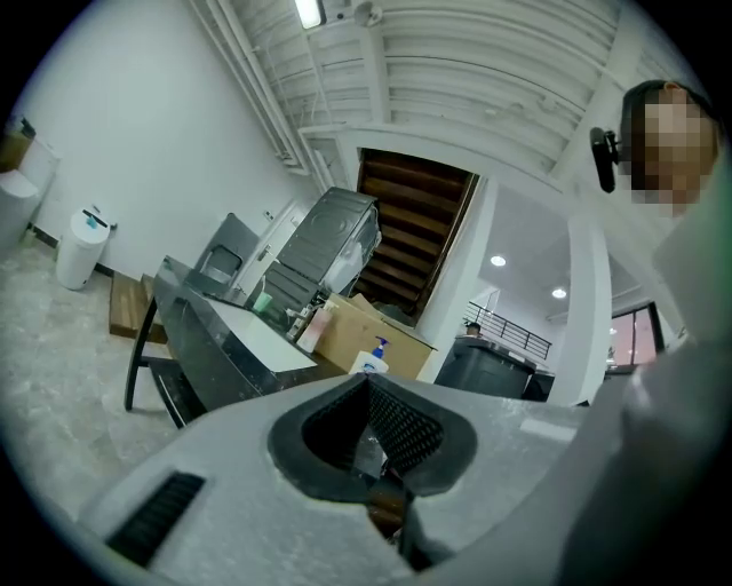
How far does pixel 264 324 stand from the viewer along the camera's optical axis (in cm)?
70.1

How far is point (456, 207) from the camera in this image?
165.9 centimetres

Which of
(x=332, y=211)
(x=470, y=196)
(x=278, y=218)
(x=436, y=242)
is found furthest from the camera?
(x=278, y=218)

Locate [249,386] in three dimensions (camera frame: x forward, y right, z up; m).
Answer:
(0.258, -0.214, -0.177)

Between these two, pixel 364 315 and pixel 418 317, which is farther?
pixel 418 317

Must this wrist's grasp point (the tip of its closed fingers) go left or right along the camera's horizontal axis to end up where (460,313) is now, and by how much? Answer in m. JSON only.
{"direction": "right", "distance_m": 0.529}

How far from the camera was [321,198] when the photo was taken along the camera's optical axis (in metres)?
1.412

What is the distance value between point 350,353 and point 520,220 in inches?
98.49

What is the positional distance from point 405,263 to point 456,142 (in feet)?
5.229

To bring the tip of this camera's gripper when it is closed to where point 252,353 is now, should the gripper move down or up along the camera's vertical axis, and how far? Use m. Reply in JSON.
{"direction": "down", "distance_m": 0.107}

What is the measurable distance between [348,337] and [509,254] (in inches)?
115.30

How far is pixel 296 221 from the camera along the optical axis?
10.064 ft

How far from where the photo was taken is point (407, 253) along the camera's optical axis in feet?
7.930

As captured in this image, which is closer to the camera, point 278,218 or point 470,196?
point 470,196

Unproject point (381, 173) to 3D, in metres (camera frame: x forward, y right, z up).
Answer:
(1.868, 0.184, 1.422)

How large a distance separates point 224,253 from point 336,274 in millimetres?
1859

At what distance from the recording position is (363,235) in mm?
1399

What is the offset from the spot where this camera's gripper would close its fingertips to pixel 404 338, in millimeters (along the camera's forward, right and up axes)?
(570, 147, -143)

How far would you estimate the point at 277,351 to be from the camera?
1.619ft

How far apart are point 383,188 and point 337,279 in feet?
4.588

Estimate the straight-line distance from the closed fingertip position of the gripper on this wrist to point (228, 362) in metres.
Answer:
0.347

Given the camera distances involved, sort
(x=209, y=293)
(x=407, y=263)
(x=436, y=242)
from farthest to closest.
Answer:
(x=407, y=263) → (x=436, y=242) → (x=209, y=293)

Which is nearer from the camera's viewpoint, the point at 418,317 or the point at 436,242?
the point at 436,242

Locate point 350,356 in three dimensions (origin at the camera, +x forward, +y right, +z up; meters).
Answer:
(0.718, -0.068, -0.289)

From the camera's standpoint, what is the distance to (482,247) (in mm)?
1015

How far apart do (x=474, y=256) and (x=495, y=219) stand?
1540 millimetres

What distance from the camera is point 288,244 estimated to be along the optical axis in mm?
1309
